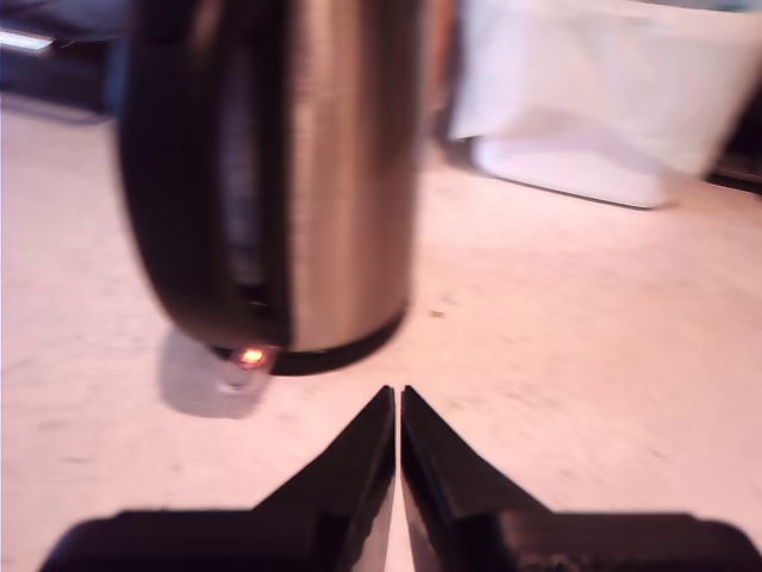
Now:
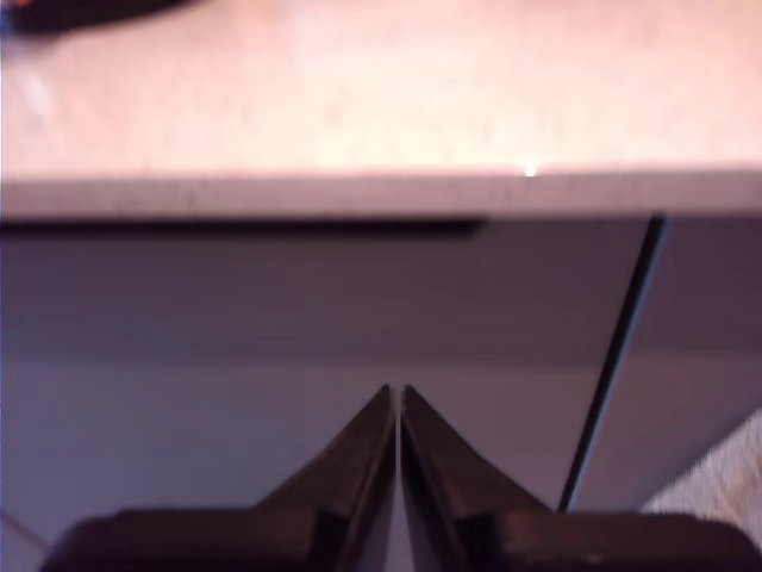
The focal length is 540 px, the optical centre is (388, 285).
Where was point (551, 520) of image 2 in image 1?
on the gripper
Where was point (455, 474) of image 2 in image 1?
on the gripper
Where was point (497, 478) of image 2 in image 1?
on the gripper
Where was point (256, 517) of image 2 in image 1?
on the gripper
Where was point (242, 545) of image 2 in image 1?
on the gripper
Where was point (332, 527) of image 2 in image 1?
on the gripper
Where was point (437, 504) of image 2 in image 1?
on the gripper
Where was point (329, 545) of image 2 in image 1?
on the gripper
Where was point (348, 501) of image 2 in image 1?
on the gripper
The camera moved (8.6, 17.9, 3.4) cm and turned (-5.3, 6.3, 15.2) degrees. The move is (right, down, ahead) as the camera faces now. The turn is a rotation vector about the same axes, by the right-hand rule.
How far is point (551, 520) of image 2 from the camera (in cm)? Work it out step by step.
In image 1: it moves with the camera, so can't triangulate
Estimated depth ≈ 5.6 cm
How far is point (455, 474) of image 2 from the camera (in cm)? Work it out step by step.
In image 1: it moves with the camera, so can't triangulate
Estimated depth ≈ 8.8 cm
